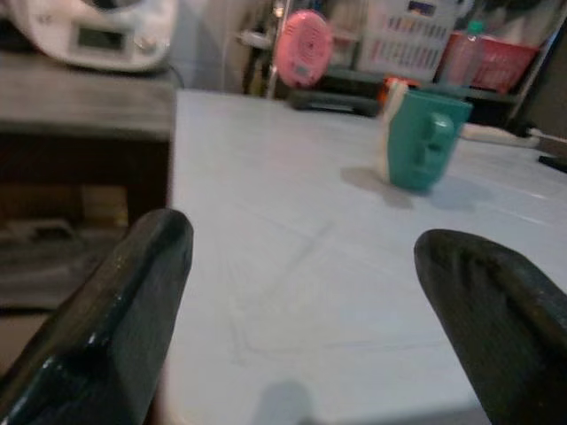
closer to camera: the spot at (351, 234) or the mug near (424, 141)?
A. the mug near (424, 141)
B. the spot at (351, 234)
B
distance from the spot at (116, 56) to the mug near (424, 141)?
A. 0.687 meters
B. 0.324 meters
A
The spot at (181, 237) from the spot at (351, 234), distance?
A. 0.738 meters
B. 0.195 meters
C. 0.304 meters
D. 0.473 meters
B
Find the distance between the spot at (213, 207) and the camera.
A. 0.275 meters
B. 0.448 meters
A
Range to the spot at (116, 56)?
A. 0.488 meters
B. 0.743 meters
B
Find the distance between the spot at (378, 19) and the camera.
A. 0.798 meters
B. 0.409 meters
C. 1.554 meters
A
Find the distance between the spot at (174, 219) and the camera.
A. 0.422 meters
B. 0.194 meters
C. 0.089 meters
C
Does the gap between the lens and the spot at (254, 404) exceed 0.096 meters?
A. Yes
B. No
A
